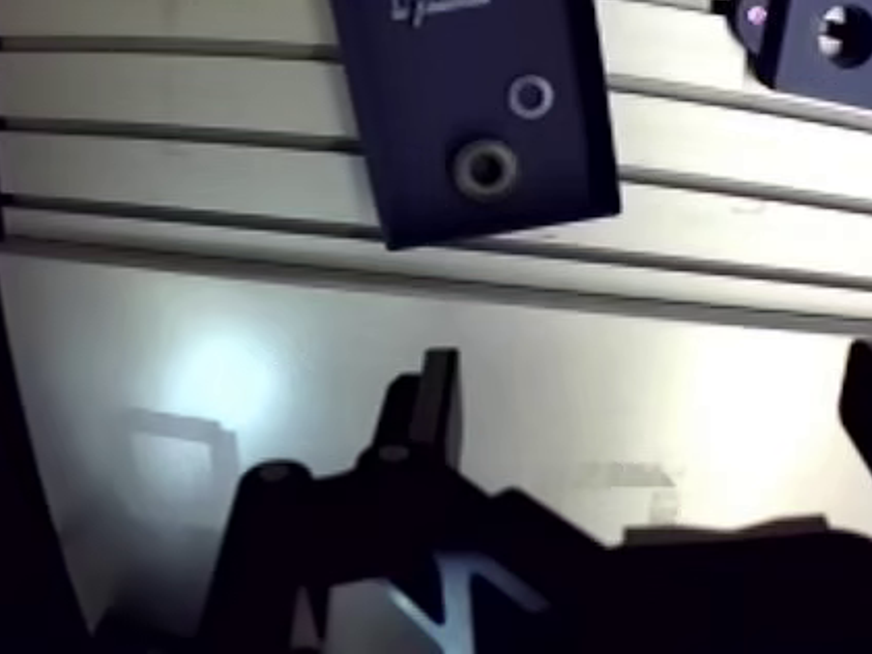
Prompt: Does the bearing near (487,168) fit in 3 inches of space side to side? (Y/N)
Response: Y.

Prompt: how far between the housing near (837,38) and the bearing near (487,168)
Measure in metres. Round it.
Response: 0.21 metres.

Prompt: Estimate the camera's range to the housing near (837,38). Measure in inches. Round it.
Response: 16 inches.

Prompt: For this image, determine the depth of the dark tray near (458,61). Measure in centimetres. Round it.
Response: 40 centimetres.

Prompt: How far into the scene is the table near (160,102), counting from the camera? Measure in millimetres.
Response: 407 millimetres.

